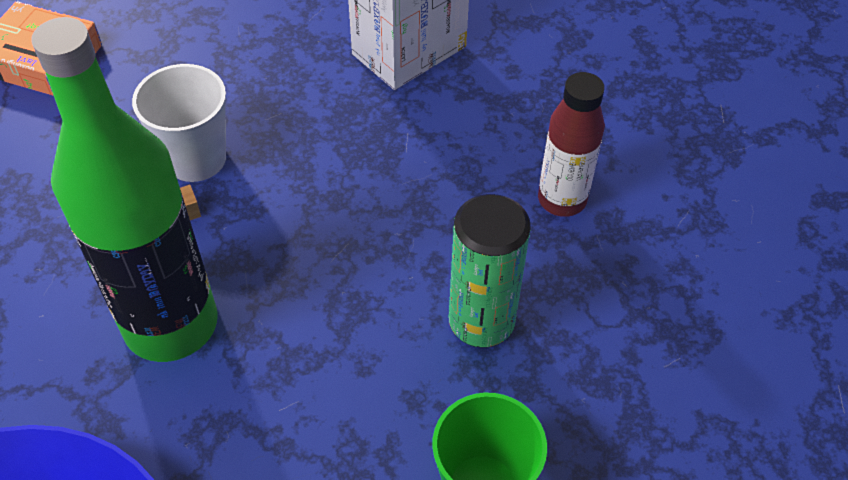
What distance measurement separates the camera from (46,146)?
888mm

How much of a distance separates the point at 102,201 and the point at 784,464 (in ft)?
1.674

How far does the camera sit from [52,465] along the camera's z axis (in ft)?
2.265

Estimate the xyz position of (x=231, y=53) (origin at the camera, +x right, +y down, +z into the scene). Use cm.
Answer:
(-18.8, -18.3, 96.1)

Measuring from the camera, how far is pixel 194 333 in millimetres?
749

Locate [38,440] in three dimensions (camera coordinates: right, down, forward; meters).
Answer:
(-0.268, 0.139, 0.682)

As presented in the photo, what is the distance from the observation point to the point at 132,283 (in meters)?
0.671

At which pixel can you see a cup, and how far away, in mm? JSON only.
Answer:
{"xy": [184, 107], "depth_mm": 868}

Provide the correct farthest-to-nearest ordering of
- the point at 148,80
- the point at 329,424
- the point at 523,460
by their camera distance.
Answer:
1. the point at 148,80
2. the point at 329,424
3. the point at 523,460

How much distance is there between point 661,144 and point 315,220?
0.323 metres

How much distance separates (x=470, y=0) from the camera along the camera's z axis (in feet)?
3.312

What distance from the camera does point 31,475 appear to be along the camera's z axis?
69.4 centimetres

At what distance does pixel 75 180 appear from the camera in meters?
0.599

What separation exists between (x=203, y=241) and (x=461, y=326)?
0.237 metres

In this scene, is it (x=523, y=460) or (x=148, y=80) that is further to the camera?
(x=148, y=80)

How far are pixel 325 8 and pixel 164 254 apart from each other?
0.425 m

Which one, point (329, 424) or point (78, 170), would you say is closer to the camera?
point (78, 170)

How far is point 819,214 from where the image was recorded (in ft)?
2.793
